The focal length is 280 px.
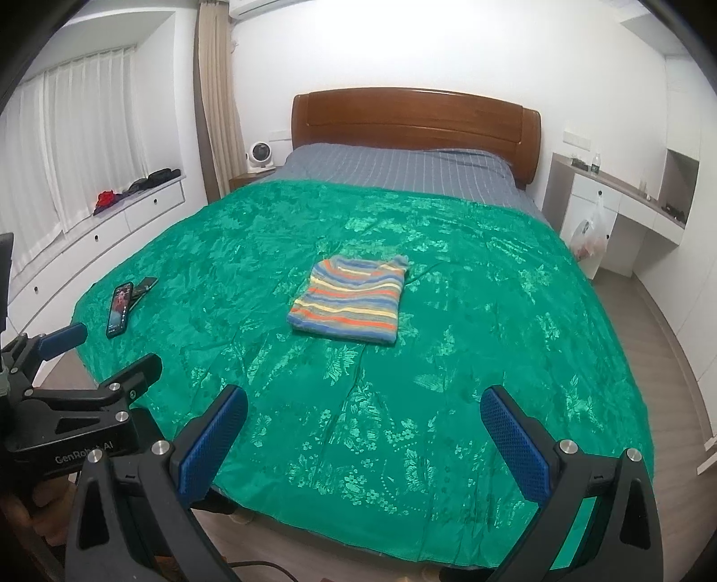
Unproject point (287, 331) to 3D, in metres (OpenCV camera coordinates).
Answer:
(-0.128, 0.045, 0.464)

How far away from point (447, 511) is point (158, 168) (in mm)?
2729

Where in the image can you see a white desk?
(627,211)

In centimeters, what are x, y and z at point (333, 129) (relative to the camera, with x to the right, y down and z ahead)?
(-20.3, -123.6, 164.5)

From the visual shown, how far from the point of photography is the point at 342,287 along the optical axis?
540 mm

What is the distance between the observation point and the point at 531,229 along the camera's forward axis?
2.754 ft

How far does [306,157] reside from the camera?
5.097 feet

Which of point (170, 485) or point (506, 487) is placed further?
point (506, 487)

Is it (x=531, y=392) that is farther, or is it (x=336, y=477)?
(x=531, y=392)

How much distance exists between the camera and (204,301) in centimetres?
52.5

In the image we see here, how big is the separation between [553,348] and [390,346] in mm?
307

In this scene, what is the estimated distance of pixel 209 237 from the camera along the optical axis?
2.519 feet

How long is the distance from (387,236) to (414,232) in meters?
0.086

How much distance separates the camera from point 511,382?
0.374m

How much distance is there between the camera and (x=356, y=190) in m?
1.119

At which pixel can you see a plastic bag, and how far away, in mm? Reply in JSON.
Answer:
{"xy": [592, 242], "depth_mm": 1187}

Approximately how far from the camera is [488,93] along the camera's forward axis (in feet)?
4.128

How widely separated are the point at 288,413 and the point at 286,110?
2219 mm

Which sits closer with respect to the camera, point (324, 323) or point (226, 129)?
point (324, 323)
